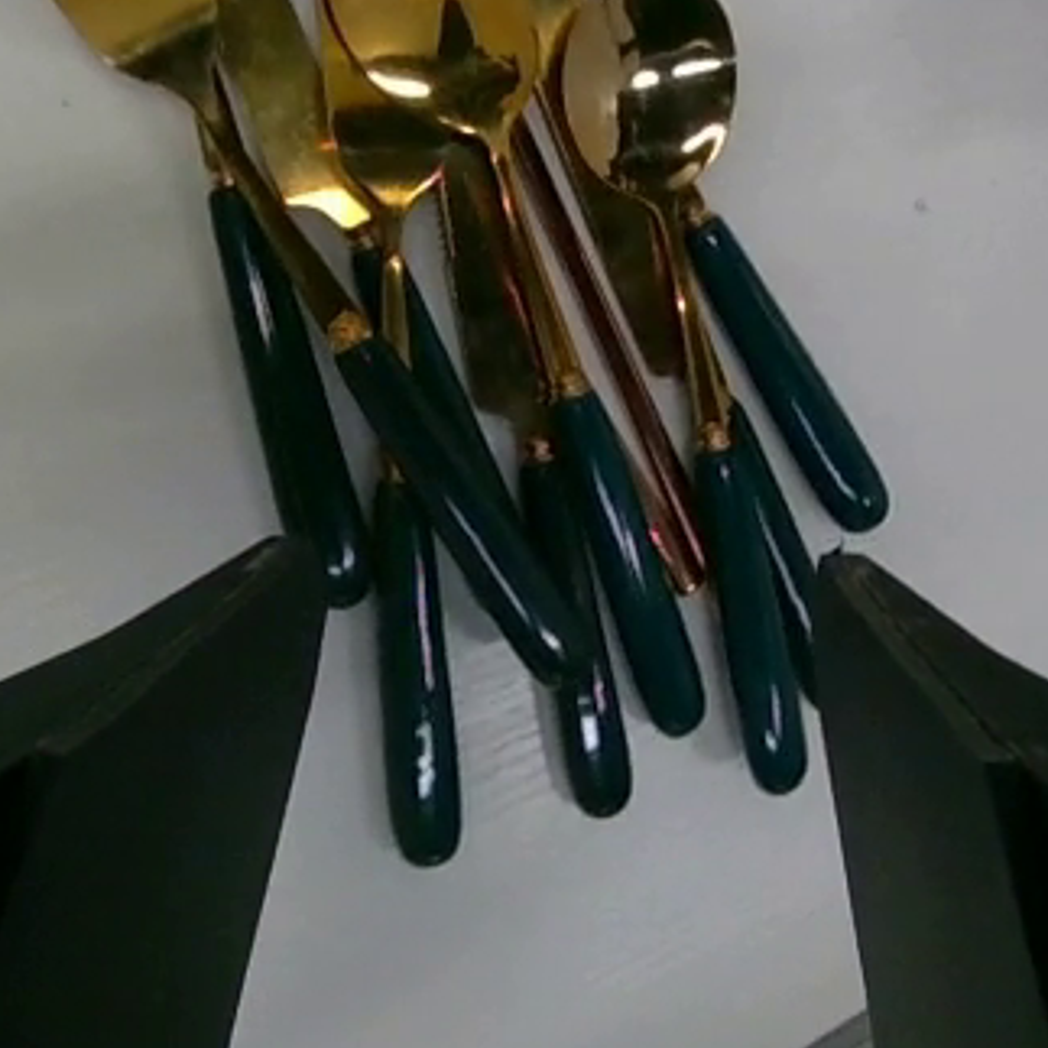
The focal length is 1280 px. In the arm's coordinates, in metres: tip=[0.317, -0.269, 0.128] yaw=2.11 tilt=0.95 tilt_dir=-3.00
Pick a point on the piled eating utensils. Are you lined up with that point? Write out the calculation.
Piled eating utensils: at (429, 47)
Where the gripper would land if it went straight down: (310, 500)
Gap right in the image ≈ 0.020 m
Gap up in the image ≈ 0.087 m
Image right, in the arm's axes = (cos(yaw), sin(yaw)) = (cos(2.11), sin(2.11)) = (-0.513, 0.858)
Image up, in the arm's axes = (-sin(yaw), cos(yaw)) = (-0.858, -0.513)
Move = gap right * image right + gap up * image up = 0.020 * (-0.513, 0.858) + 0.087 * (-0.858, -0.513) = (-0.085, -0.027) m
New position = tip + move = (0.317, -0.269) + (-0.085, -0.027) = (0.232, -0.296) m
Length of the move = sqrt((-0.085)^2 + (-0.027)^2) = 0.089 m
Lined up (within 0.02 m)? 0.089 >= 0.02, so no
